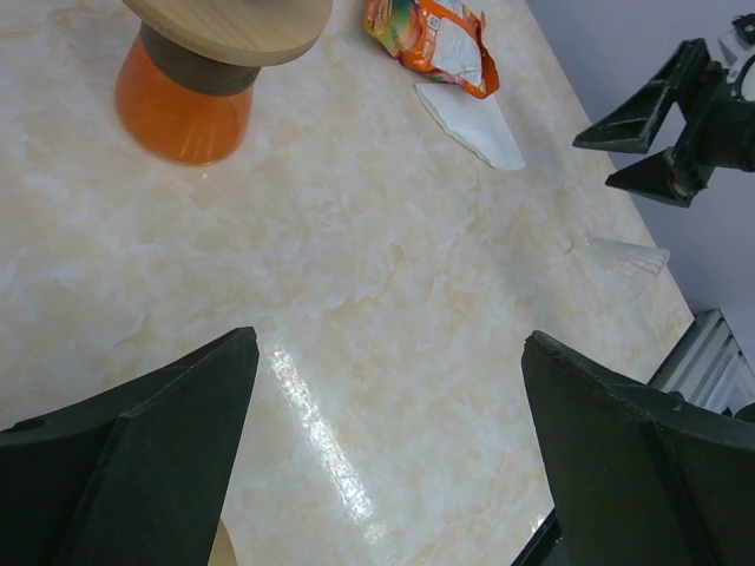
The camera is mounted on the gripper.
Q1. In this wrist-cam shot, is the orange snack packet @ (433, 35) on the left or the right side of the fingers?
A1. right

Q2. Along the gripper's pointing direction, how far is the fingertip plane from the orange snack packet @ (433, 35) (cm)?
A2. 42.1 cm

